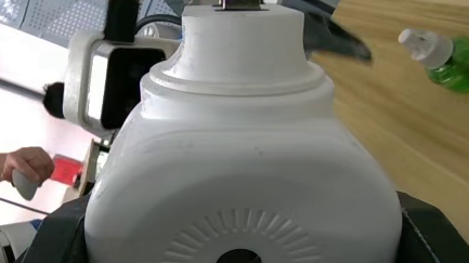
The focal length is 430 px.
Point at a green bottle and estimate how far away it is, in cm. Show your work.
Position in the image: (457, 63)
Edge pixels: (432, 80), (451, 39)
Apparent size = √((451 - 432)² + (80 - 39)²) = 45 px
Physical size ≈ 3.9 cm
Depth = focal length · physical size / apparent size = 430 · 3.9 / 45 = 37.3 cm
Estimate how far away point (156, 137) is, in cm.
7.1
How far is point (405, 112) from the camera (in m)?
0.427
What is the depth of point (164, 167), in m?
0.067
